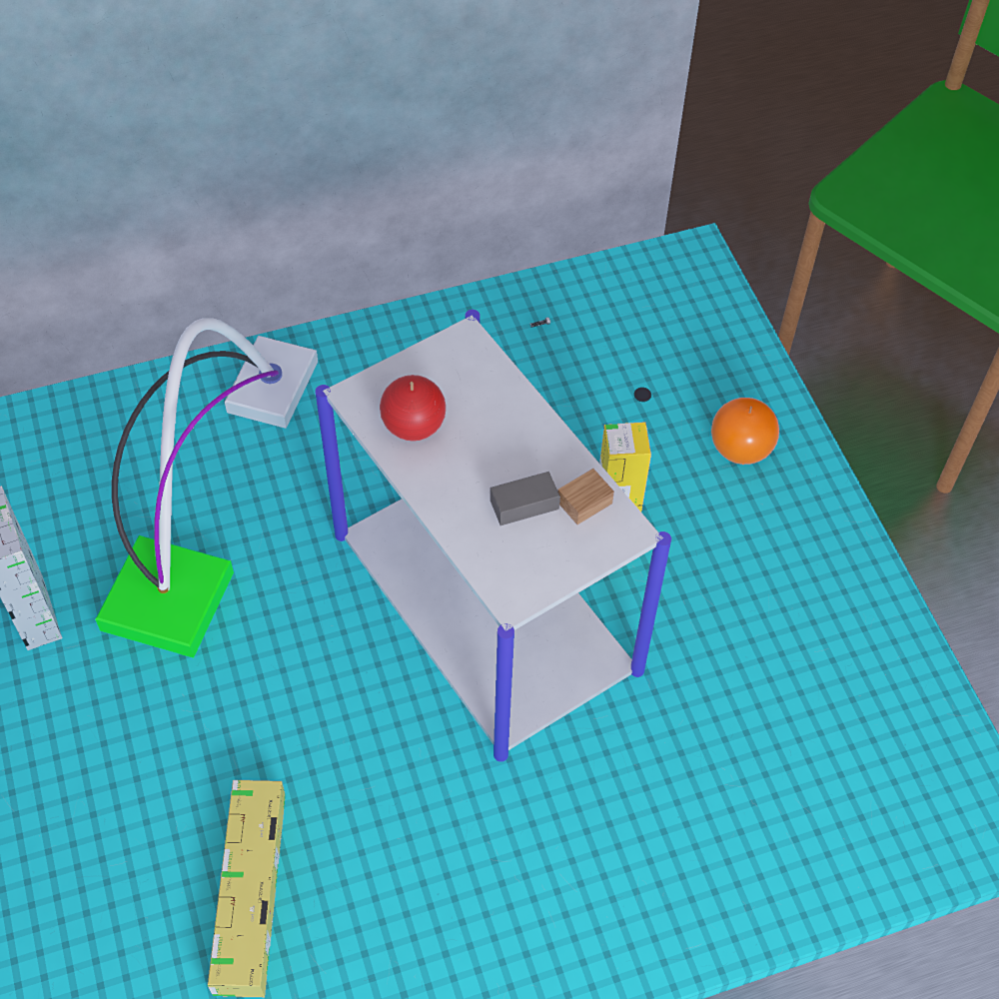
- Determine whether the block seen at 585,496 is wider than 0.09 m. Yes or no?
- no
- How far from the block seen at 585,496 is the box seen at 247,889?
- around 0.50 m
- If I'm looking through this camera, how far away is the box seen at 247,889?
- around 1.50 m
